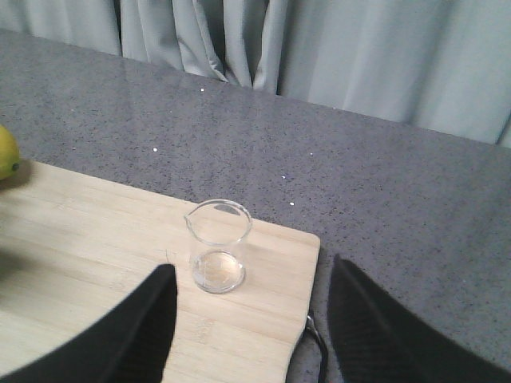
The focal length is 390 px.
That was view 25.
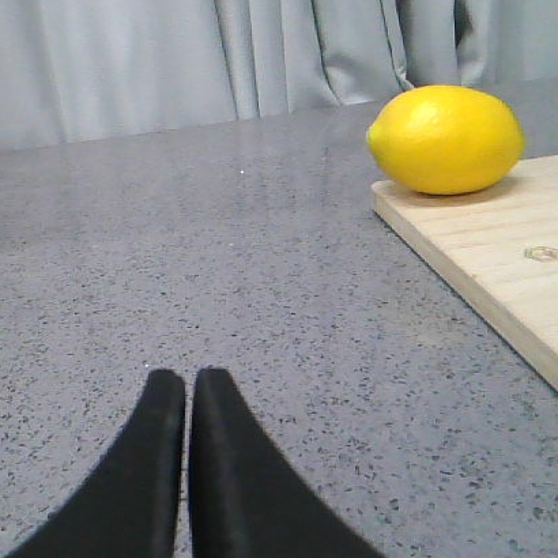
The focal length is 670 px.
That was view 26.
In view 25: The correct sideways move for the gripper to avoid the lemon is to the right.
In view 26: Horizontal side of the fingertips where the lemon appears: right
